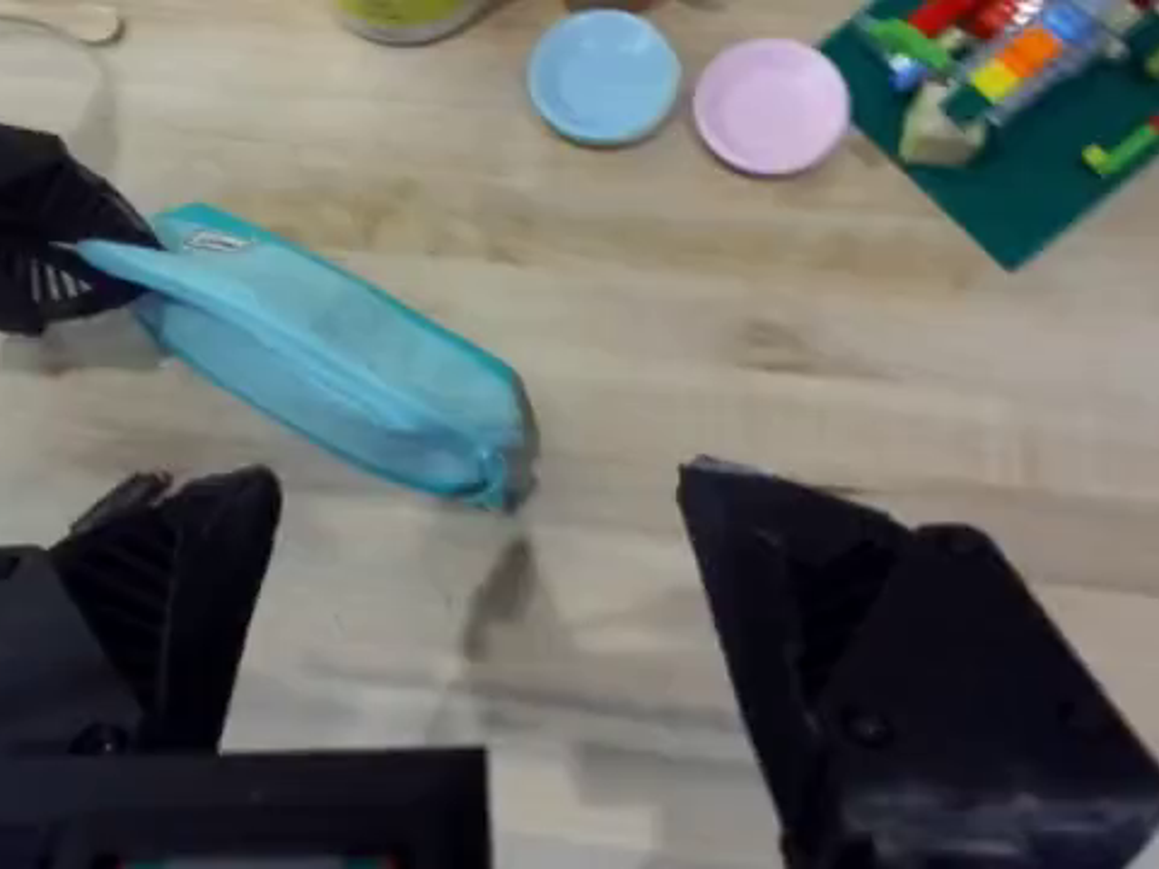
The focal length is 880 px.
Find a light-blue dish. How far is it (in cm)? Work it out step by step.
Position in the image: (604, 71)
Opposite edges: (530, 78), (679, 78)
Size in pixels = 679 − 530 = 149 px
Actual size ≈ 8.0 cm
Distance from the camera = focal length × actual size ÷ size in pixels = 880 × 8.0 ÷ 149 = 47.2 cm
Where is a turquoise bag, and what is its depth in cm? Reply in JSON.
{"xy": [278, 324], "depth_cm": 38.0}
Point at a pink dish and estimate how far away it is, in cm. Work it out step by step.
Position in the image: (771, 92)
Opposite edges: (694, 107), (848, 107)
Size in pixels = 848 − 694 = 154 px
Actual size ≈ 7.9 cm
Distance from the camera = focal length × actual size ÷ size in pixels = 880 × 7.9 ÷ 154 = 45.1 cm
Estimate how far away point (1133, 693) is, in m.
0.401
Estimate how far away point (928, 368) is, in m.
0.441
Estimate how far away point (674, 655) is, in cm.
42.4
